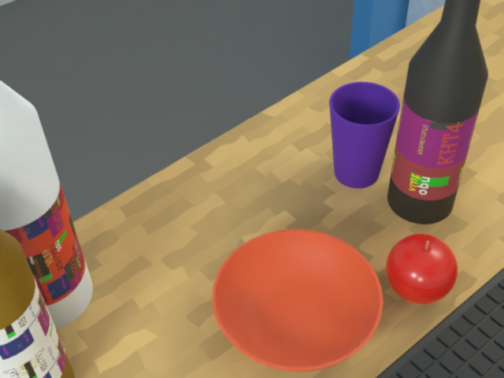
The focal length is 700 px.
Estimate depth: point (79, 345). No need to be exact.
Answer:
It's about 27in away.
Estimate depth: the bowl near (297, 300). No need to be exact.
Answer:
It's about 28in away.
Estimate depth: point (365, 74). No need to be exact.
Answer:
It's about 39in away.
Estimate depth: the cup near (357, 139). No need to be exact.
Answer:
It's about 30in away.
Estimate depth: point (98, 298). No need to be exact.
Answer:
It's about 29in away.
